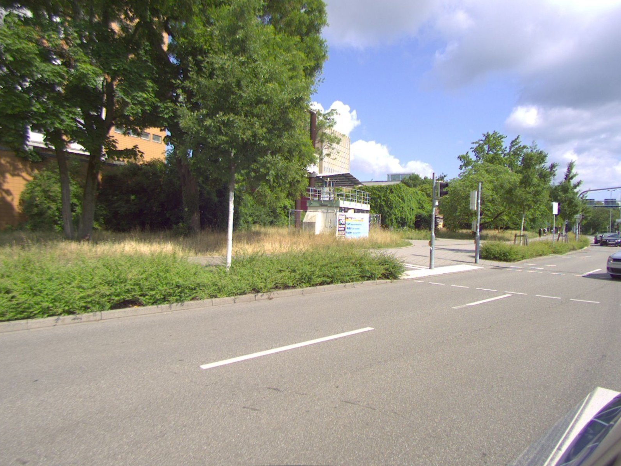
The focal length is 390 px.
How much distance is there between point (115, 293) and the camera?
6.59 meters

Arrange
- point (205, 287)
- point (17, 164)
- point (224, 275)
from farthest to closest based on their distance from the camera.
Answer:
point (17, 164) → point (224, 275) → point (205, 287)

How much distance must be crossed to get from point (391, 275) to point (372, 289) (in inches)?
84.1

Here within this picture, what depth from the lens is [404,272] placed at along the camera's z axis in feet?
43.1

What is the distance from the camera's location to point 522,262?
726 inches

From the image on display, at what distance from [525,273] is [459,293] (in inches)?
237

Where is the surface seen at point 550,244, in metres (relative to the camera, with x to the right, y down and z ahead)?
(14.22, 0.64, 23.48)

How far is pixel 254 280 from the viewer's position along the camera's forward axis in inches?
330

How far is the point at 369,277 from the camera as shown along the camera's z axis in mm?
10947

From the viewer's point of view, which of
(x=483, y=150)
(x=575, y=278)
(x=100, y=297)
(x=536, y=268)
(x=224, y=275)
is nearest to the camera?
(x=100, y=297)

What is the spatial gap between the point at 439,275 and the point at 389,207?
3390cm

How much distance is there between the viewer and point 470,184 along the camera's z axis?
41344 millimetres

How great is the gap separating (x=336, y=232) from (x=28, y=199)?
57.4 ft

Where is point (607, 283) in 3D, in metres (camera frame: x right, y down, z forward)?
(8.49, 1.39, 11.42)

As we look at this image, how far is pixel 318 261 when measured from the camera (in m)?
9.72

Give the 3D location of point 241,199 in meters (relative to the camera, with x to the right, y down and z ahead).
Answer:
(-5.02, -2.35, 27.60)

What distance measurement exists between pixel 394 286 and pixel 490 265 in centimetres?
834

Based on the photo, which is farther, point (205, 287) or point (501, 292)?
point (501, 292)

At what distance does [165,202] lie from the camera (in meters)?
24.4

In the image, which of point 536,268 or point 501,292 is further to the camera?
point 536,268

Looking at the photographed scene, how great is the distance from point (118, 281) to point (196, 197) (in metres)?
17.5

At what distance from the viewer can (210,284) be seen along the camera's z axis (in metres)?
7.79
